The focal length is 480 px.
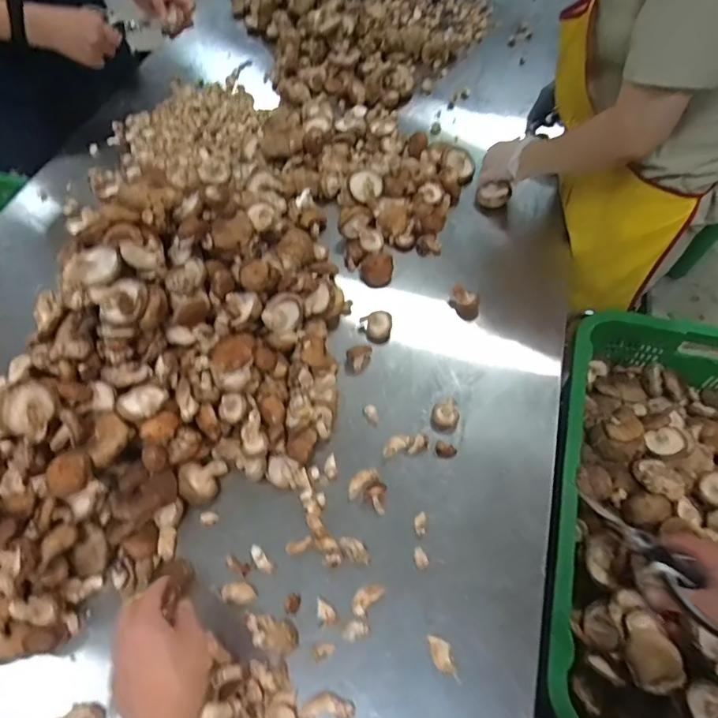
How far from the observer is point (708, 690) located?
0.611 metres

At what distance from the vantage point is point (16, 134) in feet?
3.963

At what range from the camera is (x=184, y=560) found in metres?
0.602

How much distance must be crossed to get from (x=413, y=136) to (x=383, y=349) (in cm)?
49.7

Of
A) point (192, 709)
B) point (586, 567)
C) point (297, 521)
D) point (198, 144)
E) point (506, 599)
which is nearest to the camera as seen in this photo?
point (192, 709)

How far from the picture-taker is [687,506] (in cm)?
72.1

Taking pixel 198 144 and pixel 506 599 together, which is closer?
pixel 506 599

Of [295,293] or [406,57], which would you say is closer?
[295,293]

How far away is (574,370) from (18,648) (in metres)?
0.863

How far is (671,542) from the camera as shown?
0.517 metres

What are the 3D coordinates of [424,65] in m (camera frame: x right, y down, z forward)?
(0.157, -0.698, 1.148)

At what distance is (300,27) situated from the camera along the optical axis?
1152 millimetres

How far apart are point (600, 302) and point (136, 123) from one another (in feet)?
3.560

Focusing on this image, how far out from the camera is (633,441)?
0.746m

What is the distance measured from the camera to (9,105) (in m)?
1.171

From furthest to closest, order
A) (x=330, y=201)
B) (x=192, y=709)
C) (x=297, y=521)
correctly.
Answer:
(x=330, y=201)
(x=297, y=521)
(x=192, y=709)

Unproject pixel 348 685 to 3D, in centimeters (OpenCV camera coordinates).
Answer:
(-1.2, 36.5, 53.9)

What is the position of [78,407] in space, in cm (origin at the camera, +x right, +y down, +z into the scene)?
(-35.3, 6.1, 60.7)

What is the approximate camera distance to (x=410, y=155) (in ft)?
3.215

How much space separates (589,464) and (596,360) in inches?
9.71

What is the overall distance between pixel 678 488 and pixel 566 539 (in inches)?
7.43

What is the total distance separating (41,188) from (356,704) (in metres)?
1.128

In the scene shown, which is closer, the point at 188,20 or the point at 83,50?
the point at 83,50
